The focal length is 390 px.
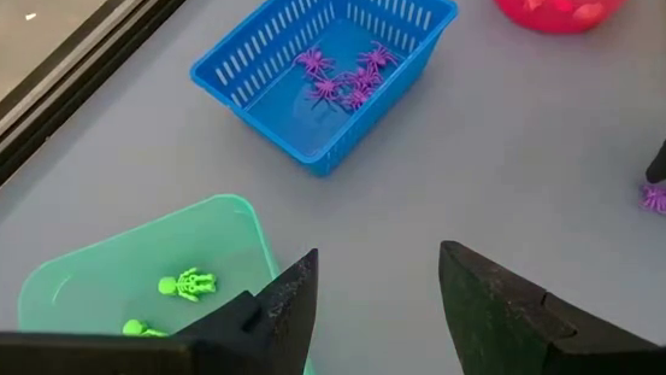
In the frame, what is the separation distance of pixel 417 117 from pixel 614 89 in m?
0.149

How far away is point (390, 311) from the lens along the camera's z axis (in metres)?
0.240

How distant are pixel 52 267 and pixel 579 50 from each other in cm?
38.8

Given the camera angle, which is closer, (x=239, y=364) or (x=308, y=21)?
(x=239, y=364)

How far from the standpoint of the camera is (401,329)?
23.5 centimetres

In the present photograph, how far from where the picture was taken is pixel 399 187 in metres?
0.272

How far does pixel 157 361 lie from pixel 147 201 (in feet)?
0.907

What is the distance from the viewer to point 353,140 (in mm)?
267

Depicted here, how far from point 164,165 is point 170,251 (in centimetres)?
8.6

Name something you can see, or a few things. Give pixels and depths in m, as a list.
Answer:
- green tray (102, 275): 0.225 m
- blue tray (319, 57): 0.314 m

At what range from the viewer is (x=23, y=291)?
7.63 inches

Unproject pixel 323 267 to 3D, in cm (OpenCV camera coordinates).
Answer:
(-0.6, 5.2, 25.5)

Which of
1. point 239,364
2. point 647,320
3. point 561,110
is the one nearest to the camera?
point 239,364

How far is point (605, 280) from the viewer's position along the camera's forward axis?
0.774 feet

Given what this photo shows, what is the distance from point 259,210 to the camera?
0.274 m

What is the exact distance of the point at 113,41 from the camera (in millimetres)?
326

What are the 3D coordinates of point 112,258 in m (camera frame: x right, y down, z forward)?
(-0.124, 0.040, 0.217)

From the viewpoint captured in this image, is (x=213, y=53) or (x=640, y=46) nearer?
(x=213, y=53)
